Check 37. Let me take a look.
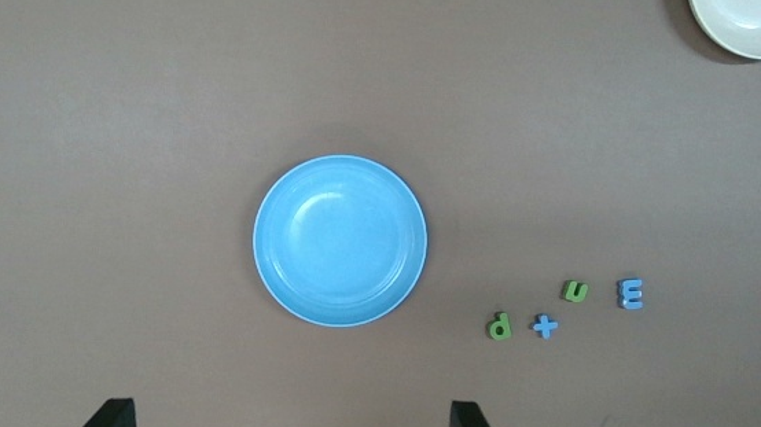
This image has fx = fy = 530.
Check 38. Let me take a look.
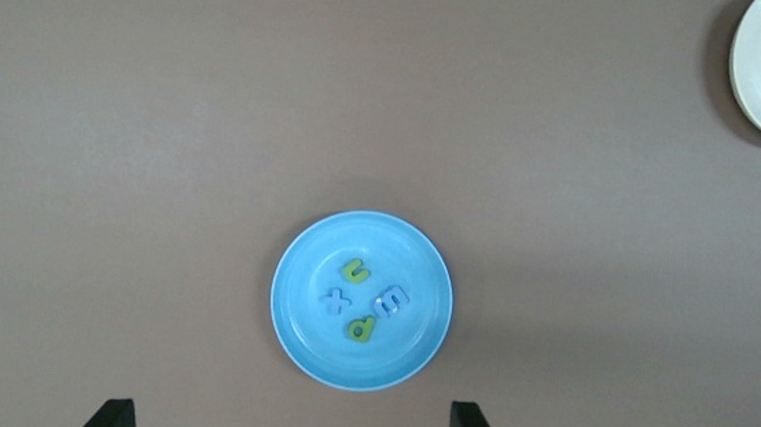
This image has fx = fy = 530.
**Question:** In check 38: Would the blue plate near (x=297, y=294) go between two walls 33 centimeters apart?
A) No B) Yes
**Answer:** B

